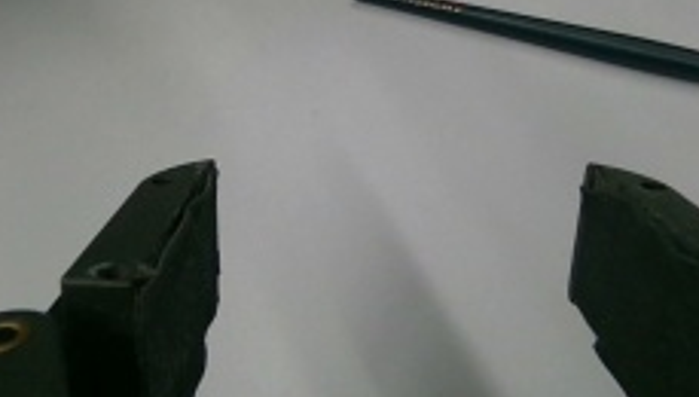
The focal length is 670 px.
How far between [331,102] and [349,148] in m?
0.019

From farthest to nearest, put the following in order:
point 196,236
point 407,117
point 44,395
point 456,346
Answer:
point 407,117 → point 456,346 → point 196,236 → point 44,395

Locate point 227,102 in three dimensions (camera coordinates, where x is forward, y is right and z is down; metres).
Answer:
(0.208, -0.039, -0.031)

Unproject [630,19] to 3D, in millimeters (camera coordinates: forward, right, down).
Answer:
(193, 82, -53)

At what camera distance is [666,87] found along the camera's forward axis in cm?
17.9

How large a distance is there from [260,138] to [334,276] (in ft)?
0.170

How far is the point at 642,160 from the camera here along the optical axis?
0.555 feet

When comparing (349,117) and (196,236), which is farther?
(349,117)

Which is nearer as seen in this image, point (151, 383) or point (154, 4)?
point (151, 383)

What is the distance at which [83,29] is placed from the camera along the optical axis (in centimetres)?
24.1

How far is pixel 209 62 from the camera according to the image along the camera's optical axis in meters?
0.219

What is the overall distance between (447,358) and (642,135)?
7.8 cm

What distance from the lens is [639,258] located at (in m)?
0.073

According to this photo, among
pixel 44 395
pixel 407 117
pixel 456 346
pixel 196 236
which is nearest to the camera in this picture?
pixel 44 395

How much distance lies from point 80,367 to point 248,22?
0.173 m

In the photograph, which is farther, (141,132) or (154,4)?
(154,4)

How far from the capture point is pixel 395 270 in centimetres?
16.6

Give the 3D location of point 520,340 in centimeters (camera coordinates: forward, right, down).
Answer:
(15.2, 3.8, 3.2)

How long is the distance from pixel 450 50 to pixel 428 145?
0.036 metres

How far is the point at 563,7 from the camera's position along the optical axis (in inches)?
7.93

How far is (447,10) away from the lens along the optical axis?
20.3cm

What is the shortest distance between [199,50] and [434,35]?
80 millimetres

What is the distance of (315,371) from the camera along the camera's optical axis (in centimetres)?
15.7
